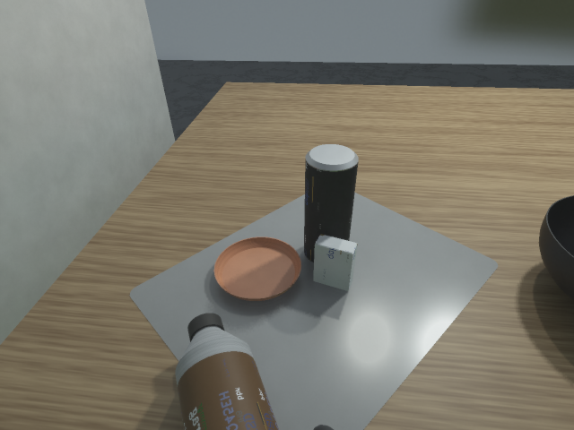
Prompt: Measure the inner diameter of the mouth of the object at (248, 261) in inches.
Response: 3.8

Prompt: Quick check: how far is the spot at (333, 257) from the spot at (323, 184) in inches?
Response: 3.0

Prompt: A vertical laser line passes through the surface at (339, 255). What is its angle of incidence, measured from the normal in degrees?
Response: 89

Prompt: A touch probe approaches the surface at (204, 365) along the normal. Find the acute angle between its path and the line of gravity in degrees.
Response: 13

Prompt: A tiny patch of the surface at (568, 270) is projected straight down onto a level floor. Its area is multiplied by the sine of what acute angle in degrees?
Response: 6

